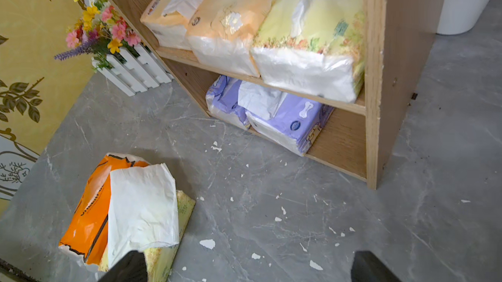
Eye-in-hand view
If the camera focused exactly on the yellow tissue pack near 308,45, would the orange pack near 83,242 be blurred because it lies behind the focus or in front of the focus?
Behind the focus
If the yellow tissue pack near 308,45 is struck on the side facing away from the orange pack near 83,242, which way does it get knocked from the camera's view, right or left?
Left
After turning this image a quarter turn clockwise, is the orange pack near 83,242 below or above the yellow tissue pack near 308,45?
Above
